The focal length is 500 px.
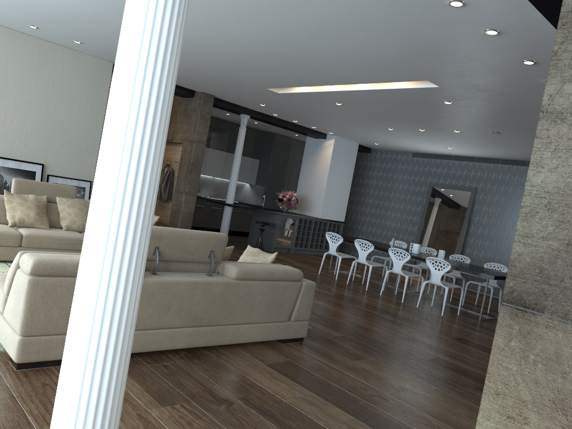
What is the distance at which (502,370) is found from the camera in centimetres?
259

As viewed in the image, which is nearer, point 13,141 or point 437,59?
point 437,59

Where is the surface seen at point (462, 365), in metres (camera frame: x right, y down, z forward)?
(1.78, 1.51, 4.98)

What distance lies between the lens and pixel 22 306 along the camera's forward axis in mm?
3017

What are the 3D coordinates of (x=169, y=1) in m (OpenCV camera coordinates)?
(-0.30, -0.56, 1.30)

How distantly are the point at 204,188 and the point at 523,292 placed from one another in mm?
11454

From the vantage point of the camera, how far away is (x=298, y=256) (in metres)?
11.6

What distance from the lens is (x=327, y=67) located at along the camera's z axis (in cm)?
612

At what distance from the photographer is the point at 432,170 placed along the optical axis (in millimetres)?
12140

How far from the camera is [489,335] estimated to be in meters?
6.60

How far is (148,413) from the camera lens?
280 centimetres

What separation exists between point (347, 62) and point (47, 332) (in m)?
4.25

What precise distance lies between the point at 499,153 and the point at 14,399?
9899 mm

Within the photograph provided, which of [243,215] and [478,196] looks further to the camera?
[243,215]

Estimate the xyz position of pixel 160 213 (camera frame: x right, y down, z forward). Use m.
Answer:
(-2.62, -0.02, 10.35)

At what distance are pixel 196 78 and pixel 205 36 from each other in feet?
8.53

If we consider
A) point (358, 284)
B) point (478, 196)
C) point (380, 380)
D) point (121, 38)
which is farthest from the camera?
point (478, 196)

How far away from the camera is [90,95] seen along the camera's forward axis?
808 centimetres

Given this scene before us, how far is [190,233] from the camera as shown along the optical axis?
3894 millimetres

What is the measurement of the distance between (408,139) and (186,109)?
468 centimetres

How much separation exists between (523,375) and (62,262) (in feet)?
8.96

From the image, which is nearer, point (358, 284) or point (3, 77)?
point (3, 77)

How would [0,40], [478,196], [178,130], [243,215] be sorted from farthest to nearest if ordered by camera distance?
[243,215], [478,196], [178,130], [0,40]
